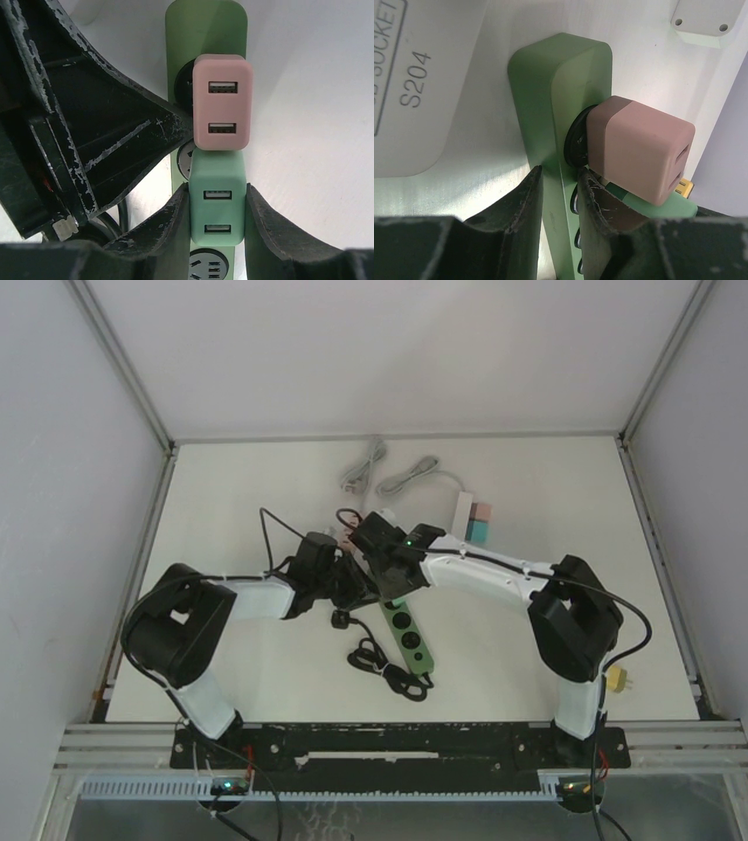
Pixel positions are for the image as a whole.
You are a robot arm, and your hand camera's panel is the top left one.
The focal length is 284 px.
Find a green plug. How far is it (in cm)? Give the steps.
Pixel: (217, 209)
Edges: (214, 246), (219, 151)
Span in the image = √((219 − 214)² + (246 − 151)²) = 95 px
True span ≈ 4.5 cm
Distance = focal length × true span / span in the image = 284 × 4.5 / 95 = 13.5 cm
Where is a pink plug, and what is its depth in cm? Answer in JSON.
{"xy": [221, 101], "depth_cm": 12.2}
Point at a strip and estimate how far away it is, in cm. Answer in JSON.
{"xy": [207, 26], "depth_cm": 15.3}
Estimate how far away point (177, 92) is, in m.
0.164
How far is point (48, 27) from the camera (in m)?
0.092
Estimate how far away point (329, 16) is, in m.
0.180
